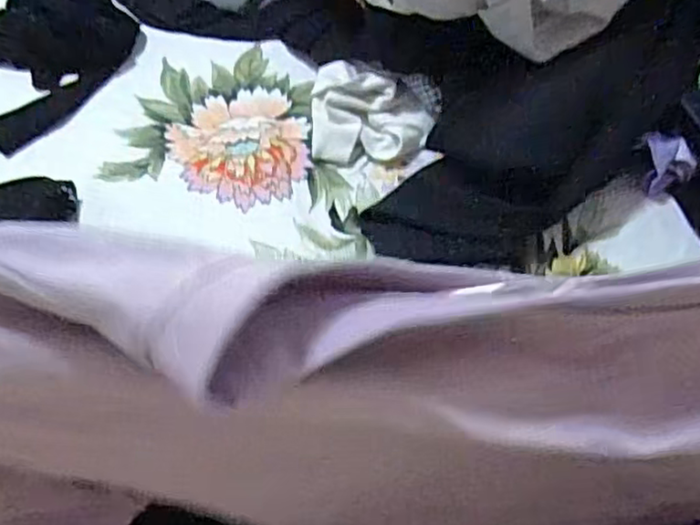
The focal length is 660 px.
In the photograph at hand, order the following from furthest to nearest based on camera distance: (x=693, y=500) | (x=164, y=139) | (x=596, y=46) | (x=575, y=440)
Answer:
(x=164, y=139)
(x=596, y=46)
(x=693, y=500)
(x=575, y=440)

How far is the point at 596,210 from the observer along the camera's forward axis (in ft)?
2.14

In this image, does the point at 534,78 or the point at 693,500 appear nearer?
the point at 693,500

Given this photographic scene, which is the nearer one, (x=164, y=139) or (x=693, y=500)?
(x=693, y=500)

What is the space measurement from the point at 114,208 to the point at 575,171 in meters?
0.46

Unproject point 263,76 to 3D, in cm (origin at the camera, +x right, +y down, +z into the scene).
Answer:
(-10.0, -21.4, 76.0)

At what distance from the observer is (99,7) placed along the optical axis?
789mm

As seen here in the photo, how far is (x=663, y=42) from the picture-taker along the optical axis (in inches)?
24.83

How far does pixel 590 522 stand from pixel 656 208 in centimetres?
35.3

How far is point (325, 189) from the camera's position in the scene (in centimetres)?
67.9

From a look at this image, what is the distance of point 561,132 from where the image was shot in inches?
25.23

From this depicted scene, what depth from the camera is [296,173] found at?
68.9 cm

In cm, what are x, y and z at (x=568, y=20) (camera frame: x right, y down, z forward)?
(20.8, -23.1, 63.0)

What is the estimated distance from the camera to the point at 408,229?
66.0 cm

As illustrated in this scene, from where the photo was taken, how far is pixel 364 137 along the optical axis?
2.291 ft

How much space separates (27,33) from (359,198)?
450 mm

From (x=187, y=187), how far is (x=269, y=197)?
8.8 cm

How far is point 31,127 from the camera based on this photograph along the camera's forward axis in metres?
0.72

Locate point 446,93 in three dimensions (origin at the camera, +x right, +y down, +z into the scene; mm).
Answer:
(101, -176, 688)

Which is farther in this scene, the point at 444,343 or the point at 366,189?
the point at 366,189

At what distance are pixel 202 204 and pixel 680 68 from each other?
1.601 feet

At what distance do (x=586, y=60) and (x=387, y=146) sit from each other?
0.693ft

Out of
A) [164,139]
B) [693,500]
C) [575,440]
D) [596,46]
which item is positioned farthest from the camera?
[164,139]
